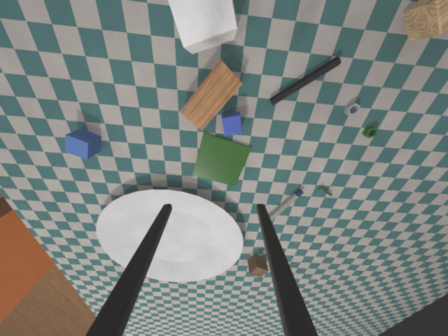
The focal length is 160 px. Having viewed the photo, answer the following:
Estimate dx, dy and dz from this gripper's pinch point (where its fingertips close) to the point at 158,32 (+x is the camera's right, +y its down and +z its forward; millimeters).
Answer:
(-57, -163, 37)

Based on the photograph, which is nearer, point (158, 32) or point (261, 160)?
point (158, 32)

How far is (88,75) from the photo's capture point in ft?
0.572

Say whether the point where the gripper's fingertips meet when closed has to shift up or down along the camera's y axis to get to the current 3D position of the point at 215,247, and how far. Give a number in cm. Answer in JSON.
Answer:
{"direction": "down", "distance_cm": 13.2}

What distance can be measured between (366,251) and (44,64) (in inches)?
23.62

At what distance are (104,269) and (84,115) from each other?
1.177ft

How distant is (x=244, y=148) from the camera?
215mm

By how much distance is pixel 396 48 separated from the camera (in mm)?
164

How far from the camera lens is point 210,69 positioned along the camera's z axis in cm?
17.2

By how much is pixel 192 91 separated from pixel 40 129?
0.670 ft

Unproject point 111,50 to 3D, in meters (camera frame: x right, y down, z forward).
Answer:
(-0.116, -0.121, 0.163)

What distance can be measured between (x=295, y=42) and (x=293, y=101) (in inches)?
2.26

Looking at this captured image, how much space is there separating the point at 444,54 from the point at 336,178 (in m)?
0.167

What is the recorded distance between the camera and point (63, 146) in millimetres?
215

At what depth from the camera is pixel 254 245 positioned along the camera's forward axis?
325 mm

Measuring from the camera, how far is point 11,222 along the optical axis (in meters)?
1.235

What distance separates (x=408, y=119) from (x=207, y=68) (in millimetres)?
257

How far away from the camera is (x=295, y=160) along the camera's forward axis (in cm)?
22.8

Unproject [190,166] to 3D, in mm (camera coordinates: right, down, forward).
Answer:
(-49, -3, 232)

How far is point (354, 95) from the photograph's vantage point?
186mm

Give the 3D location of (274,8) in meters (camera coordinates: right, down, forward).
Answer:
(0.047, -0.150, 0.148)

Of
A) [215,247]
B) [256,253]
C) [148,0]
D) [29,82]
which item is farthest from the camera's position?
[256,253]

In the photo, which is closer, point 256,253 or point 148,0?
point 148,0

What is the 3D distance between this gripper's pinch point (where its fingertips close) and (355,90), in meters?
0.209

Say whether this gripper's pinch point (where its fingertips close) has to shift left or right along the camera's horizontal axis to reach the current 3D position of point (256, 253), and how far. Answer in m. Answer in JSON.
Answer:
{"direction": "right", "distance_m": 0.077}

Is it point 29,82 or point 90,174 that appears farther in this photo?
point 90,174

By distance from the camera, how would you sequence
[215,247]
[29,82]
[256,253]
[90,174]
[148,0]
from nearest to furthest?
[148,0]
[29,82]
[90,174]
[215,247]
[256,253]
